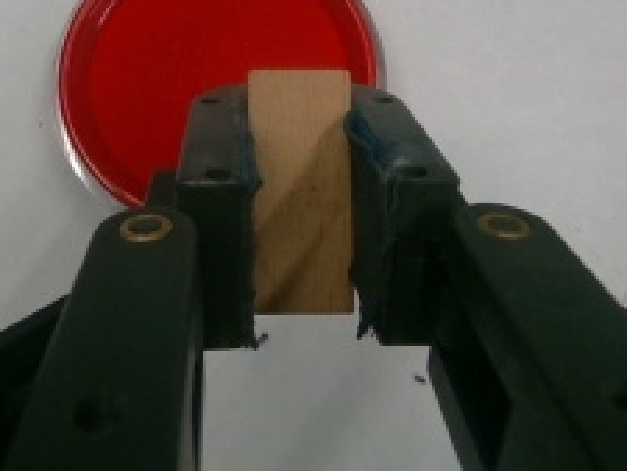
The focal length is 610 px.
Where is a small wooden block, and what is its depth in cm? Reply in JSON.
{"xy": [296, 98], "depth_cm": 9.8}
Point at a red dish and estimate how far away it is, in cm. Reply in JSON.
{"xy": [221, 4], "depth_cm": 14.9}
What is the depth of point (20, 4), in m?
0.163
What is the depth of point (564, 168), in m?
0.153
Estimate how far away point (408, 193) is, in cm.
8.0
